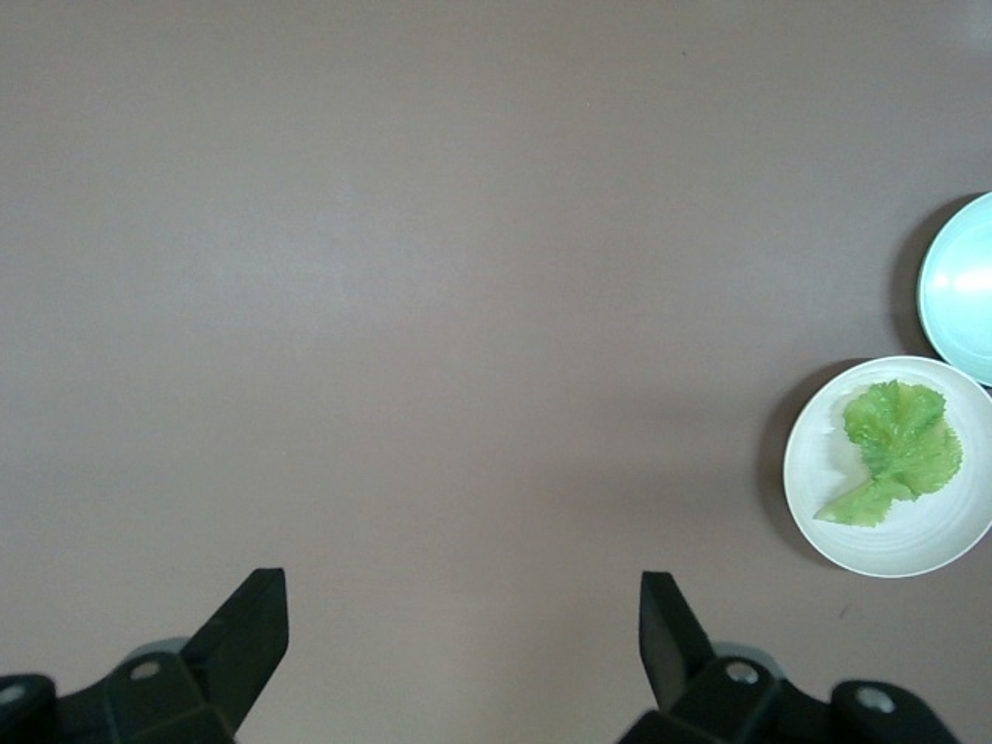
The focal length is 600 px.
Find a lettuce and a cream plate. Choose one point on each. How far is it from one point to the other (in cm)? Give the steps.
Lettuce: pixel (895, 447), depth: about 60.0 cm
Cream plate: pixel (913, 547), depth: about 61.3 cm
Difference in the image plane: about 10.9 cm
Depth difference = 61.3 - 60.0 = 1.3 cm
Distance = sqrt(difference in the image plane^2 + depth difference^2) = sqrt(10.9^2 + 1.3^2) = 11.0 cm
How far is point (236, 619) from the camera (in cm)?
12.4
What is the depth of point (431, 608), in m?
0.65
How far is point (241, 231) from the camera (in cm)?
61.3
